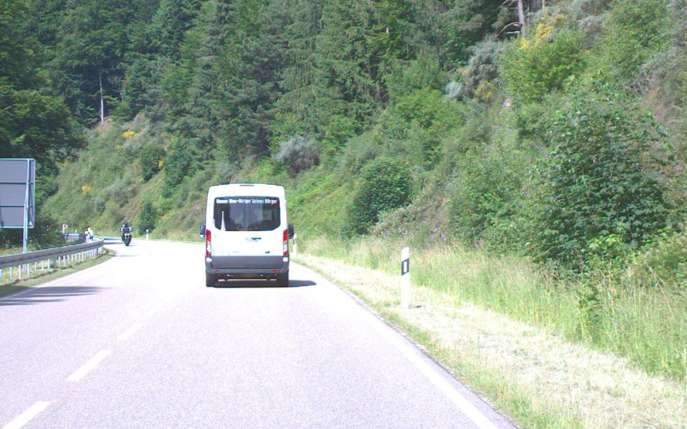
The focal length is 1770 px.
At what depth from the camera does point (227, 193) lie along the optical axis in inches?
1618

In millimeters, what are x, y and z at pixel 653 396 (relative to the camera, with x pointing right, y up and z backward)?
(2725, -1591, -15648)

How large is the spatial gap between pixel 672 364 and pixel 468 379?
2.06m

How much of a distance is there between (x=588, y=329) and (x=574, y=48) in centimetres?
3934

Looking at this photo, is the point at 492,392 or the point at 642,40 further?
the point at 642,40

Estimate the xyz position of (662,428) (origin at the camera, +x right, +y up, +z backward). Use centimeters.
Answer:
(231, -154, -1284)

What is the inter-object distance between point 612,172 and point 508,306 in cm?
323

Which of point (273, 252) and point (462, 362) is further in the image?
point (273, 252)

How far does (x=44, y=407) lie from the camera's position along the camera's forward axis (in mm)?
14429

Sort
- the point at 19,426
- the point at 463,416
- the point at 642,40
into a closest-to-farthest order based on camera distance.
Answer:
the point at 19,426, the point at 463,416, the point at 642,40

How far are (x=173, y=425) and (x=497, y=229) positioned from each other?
36.5m

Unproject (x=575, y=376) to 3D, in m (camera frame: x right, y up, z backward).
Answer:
(2.27, -1.58, -17.40)

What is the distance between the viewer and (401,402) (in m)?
15.0

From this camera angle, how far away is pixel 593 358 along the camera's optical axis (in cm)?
1959

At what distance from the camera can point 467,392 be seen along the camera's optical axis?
16047 millimetres

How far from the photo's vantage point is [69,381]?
16.7 meters

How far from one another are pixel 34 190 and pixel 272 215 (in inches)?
717

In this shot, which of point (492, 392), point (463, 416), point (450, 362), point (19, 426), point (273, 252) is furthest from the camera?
point (273, 252)

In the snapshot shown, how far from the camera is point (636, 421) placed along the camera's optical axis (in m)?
13.3

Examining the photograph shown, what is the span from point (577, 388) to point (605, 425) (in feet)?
9.84

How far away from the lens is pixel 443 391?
1599 centimetres

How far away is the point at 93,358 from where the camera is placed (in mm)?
19689

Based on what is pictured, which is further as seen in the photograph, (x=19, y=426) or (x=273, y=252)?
(x=273, y=252)
